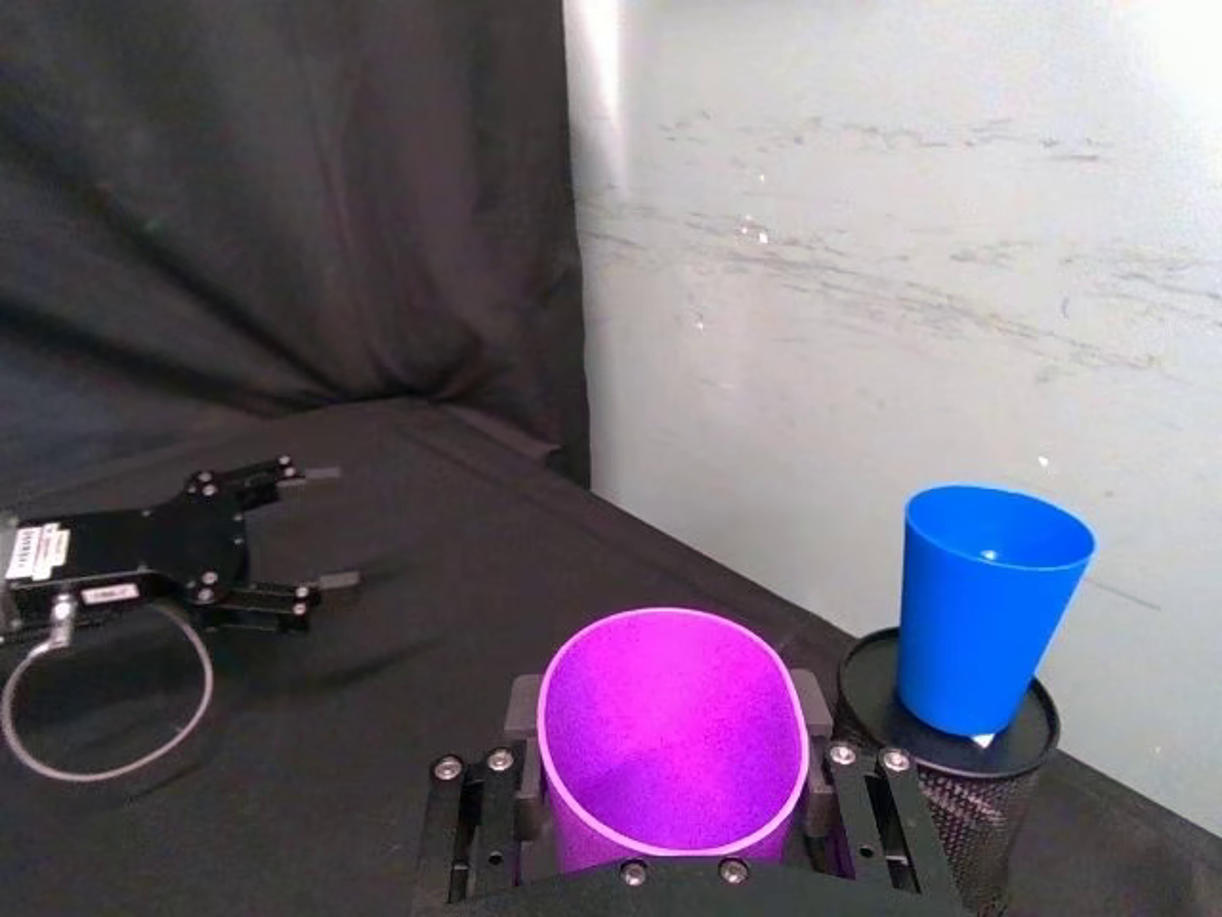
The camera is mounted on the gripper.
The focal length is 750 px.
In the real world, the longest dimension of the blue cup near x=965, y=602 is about 9.4 centimetres.
